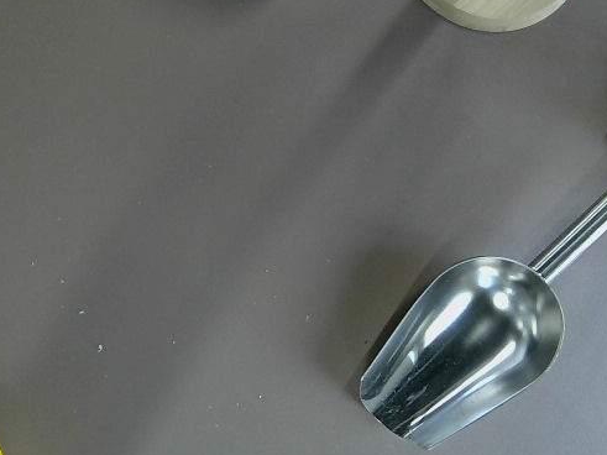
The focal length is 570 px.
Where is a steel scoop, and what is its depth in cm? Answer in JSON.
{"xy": [477, 338], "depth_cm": 39.3}
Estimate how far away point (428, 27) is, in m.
0.42
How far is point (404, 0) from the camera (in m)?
0.42
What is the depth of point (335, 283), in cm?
40.6
